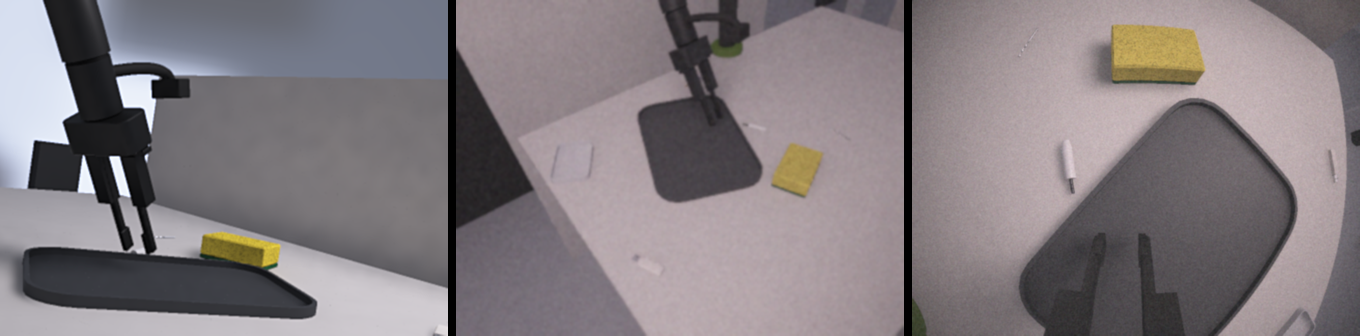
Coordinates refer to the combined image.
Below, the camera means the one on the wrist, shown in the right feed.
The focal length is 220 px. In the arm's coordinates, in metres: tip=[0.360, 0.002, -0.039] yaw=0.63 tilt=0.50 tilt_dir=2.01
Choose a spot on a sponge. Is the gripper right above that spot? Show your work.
Sponge: pixel (1155, 55)
Spot straight below the gripper: (1121, 235)
Gap right in the image ≈ 0.030 m
Gap up in the image ≈ 0.170 m
Image right, in the arm's axes = (cos(yaw), sin(yaw)) = (cos(0.63), sin(0.63)) = (0.808, 0.589)
Image up, in the arm's axes = (-sin(yaw), cos(yaw)) = (-0.589, 0.808)
Move = gap right × image right + gap up × image up = 0.030 × (0.808, 0.589) + 0.170 × (-0.589, 0.808) = (-0.076, 0.155) m
Goal = tip + move = (0.360, 0.002) + (-0.076, 0.155) = (0.284, 0.157) m
Distance to move = √((-0.076)² + 0.155²) = 0.173 m
Lined up (within 0.02 m)? 0.173 ≥ 0.02, so no
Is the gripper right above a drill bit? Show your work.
Drill bit: pixel (1028, 42)
Spot straight below the gripper: (1121, 235)
Gap right in the image ≈ -0.120 m
Gap up in the image ≈ 0.220 m
Image right, in the arm's axes = (cos(yaw), sin(yaw)) = (cos(0.63), sin(0.63)) = (0.808, 0.589)
Image up, in the arm's axes = (-sin(yaw), cos(yaw)) = (-0.589, 0.808)
Move = gap right × image right + gap up × image up = -0.120 × (0.808, 0.589) + 0.220 × (-0.589, 0.808) = (-0.227, 0.107) m
Goal = tip + move = (0.360, 0.002) + (-0.227, 0.107) = (0.133, 0.109) m
Distance to move = √((-0.227)² + 0.107²) = 0.251 m
Lined up (within 0.02 m)? 0.251 ≥ 0.02, so no
